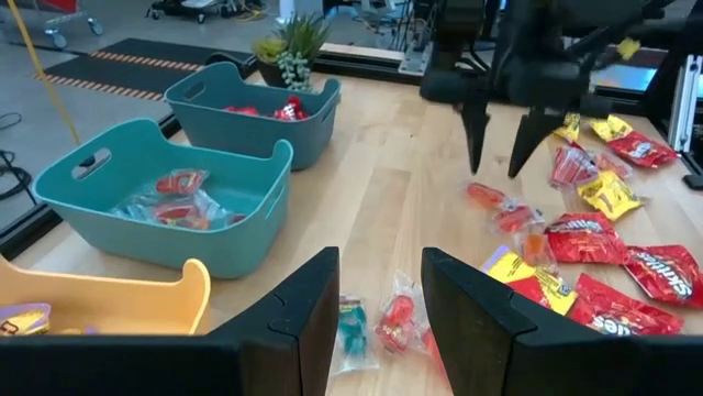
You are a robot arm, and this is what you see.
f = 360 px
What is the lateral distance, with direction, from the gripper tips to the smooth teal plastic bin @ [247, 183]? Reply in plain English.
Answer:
13 cm to the left, roughly.
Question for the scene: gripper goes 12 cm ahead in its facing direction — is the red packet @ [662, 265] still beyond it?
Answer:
Yep
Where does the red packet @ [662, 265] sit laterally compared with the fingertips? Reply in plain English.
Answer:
Maybe 29 cm to the right.
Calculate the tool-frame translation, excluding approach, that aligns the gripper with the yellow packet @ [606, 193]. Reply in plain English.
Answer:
Move the gripper 28 cm to the right and 8 cm down.
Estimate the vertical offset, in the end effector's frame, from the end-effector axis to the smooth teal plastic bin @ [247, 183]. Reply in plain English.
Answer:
Shift 6 cm down.
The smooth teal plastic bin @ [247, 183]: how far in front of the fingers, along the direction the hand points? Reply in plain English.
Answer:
29 cm along the approach axis.
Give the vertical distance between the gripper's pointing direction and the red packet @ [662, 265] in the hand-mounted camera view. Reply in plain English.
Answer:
Move 12 cm down.
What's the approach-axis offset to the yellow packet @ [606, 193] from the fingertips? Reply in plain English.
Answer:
30 cm along the approach axis.
